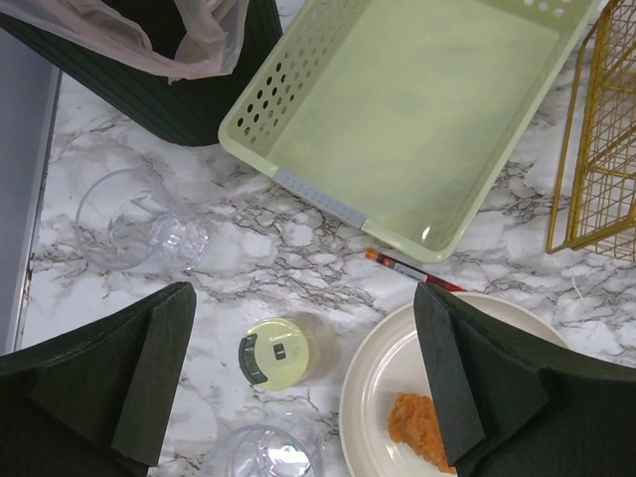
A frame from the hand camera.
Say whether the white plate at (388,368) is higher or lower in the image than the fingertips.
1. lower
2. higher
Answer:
1.
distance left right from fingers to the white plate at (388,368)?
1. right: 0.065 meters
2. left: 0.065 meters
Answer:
1.
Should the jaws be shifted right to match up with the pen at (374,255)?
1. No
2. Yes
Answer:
2.
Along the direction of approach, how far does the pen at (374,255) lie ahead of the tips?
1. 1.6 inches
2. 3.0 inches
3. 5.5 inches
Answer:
3.
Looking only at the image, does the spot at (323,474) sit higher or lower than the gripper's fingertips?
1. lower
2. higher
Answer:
1.
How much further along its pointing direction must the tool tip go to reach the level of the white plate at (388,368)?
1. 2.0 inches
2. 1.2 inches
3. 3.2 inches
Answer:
1.
